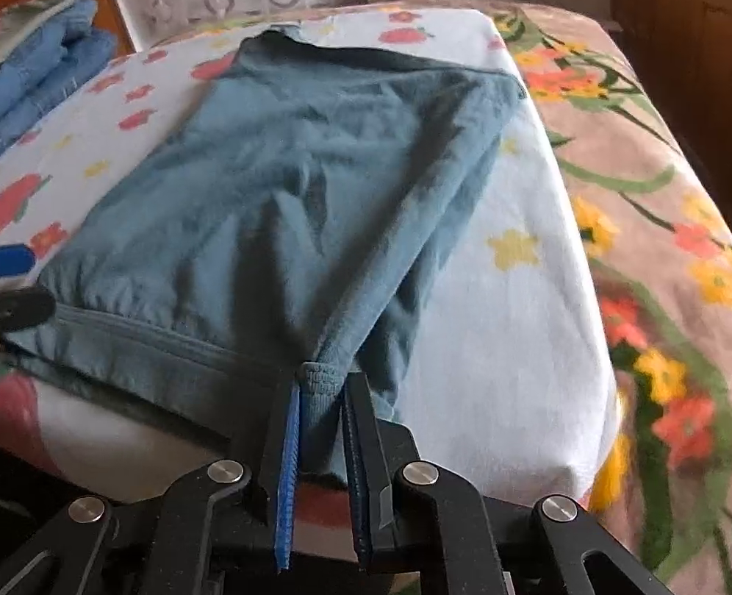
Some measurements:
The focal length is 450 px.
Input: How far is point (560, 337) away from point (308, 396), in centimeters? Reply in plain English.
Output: Going straight from point (560, 337) to point (308, 396) covers 9.5 cm.
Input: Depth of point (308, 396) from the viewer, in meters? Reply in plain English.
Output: The depth of point (308, 396) is 0.122 m.
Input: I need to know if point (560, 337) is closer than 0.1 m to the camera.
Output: Nope
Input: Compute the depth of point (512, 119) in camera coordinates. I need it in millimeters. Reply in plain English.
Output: Point (512, 119) sits 254 mm from the camera.
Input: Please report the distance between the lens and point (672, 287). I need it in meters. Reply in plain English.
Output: Point (672, 287) has a depth from the camera of 0.459 m.
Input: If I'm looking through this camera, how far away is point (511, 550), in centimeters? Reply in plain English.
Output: Relative to the camera, point (511, 550) sits at a depth of 6.7 cm.
